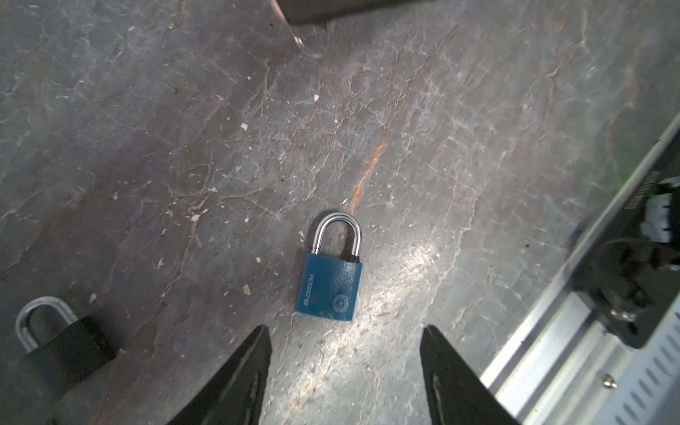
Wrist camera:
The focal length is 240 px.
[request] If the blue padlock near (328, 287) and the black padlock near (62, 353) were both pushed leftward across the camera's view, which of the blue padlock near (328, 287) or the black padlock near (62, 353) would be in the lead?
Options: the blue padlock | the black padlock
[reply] the black padlock
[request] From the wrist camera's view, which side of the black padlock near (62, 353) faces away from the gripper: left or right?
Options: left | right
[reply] left
